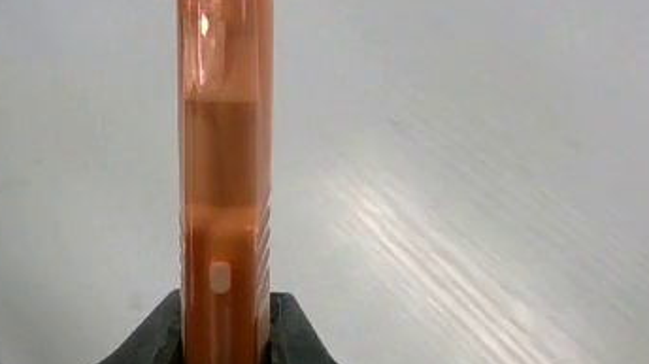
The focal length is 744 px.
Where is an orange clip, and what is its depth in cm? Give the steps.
Position in the image: (225, 146)
Opposite edges: (181, 210), (269, 210)
Size in pixels = 269 - 181 = 88 px
Physical size: about 1.2 cm
Depth = focal length * physical size / size in pixels = 744 * 1.2 / 88 = 10.1 cm
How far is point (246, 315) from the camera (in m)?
0.106
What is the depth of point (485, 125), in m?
0.340
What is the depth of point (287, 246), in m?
0.360
